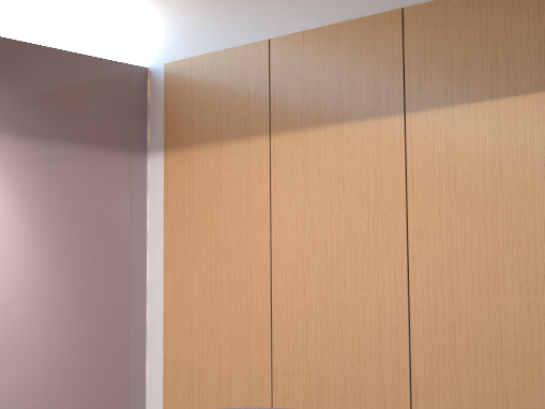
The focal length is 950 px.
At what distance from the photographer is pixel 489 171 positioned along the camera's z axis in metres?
5.60

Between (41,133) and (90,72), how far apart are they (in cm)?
69

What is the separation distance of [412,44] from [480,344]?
185cm

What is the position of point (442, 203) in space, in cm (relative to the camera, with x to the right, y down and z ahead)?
(100, 0, 578)

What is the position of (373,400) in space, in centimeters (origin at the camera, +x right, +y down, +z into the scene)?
(62, 122, 602)

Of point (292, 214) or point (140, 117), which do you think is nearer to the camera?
point (292, 214)

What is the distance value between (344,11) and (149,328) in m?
2.86

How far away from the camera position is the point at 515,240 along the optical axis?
5.48 m

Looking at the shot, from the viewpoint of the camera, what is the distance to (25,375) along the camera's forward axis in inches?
256

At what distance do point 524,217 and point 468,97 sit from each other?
0.78 metres

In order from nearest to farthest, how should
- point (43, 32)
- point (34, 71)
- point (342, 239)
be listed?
point (342, 239) → point (34, 71) → point (43, 32)

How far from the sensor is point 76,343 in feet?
22.5

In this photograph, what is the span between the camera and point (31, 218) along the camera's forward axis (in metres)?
6.61

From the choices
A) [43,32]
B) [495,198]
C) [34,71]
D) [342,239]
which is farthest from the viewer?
[43,32]

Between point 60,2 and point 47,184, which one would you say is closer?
point 47,184

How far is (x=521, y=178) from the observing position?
547 cm

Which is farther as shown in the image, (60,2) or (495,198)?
(60,2)

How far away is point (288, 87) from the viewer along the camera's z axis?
6.59m

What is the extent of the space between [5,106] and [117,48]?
1.52 metres

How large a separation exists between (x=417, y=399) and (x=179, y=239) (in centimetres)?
227

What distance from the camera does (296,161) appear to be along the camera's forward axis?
6.51m

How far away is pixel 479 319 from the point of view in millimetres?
5591

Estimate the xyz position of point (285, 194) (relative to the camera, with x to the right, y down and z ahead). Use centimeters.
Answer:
(8, -7, 656)
